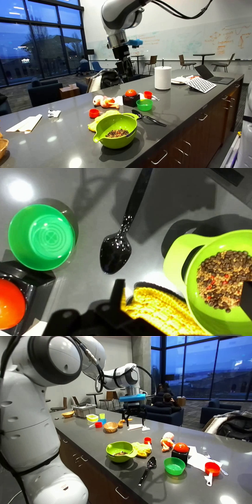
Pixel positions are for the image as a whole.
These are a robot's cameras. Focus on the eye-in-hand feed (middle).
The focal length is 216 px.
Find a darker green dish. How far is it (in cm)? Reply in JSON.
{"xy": [50, 237], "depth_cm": 43.5}
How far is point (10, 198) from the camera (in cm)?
43.6
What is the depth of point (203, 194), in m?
0.414
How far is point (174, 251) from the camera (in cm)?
35.0
